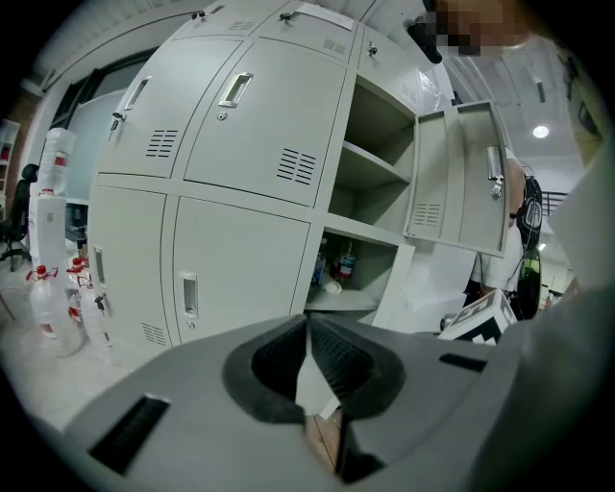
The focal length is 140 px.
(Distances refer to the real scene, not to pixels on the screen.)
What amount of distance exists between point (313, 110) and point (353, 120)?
0.35 meters

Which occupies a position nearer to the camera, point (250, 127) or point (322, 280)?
point (250, 127)

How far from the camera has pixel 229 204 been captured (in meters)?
0.24

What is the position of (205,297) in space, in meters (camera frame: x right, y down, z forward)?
(-0.217, 0.108, 0.253)

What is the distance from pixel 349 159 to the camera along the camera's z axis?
394 mm

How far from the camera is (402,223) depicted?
43.8 cm

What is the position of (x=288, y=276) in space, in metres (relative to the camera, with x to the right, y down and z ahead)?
(-0.044, 0.065, 0.295)

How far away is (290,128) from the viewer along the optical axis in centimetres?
24.4

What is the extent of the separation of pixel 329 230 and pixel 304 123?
235mm

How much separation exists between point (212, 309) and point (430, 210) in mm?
578

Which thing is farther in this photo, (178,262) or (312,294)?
(312,294)

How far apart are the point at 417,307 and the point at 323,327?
45.0cm

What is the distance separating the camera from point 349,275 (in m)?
0.60

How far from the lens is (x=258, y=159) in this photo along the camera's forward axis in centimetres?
24.1

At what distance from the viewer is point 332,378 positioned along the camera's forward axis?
78 mm

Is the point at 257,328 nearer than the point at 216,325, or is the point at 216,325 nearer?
the point at 257,328

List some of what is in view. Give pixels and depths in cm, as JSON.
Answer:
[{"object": "lockers", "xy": [250, 125], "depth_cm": 22.2}]

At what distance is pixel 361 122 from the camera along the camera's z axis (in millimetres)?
469
